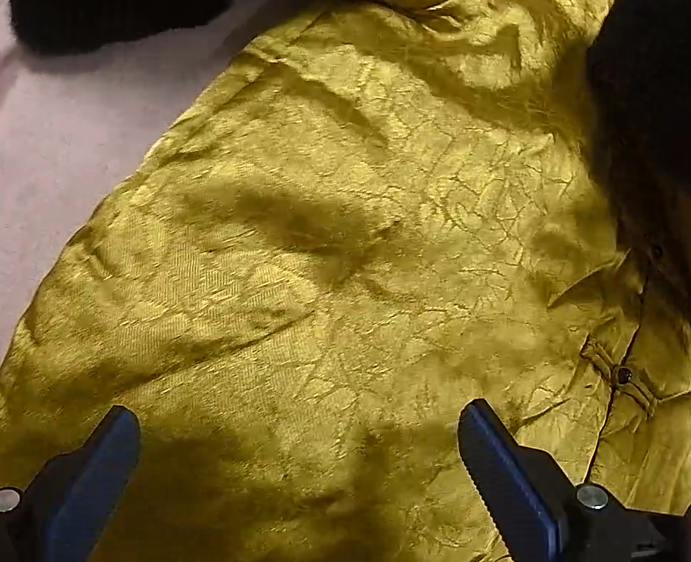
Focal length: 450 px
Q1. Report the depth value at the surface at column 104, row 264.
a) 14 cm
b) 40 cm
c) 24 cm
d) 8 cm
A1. a) 14 cm

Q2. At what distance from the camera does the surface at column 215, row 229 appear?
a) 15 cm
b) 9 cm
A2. a) 15 cm

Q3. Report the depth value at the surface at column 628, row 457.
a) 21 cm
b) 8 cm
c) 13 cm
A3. a) 21 cm

